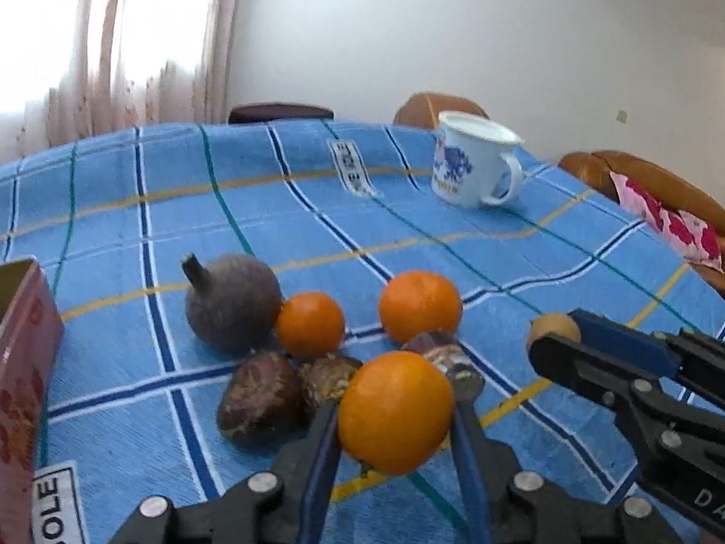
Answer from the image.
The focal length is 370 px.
The physical width of the orange comes out to 1.3 inches.
Measured from the camera, the tablecloth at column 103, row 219 is 10.0 inches away.
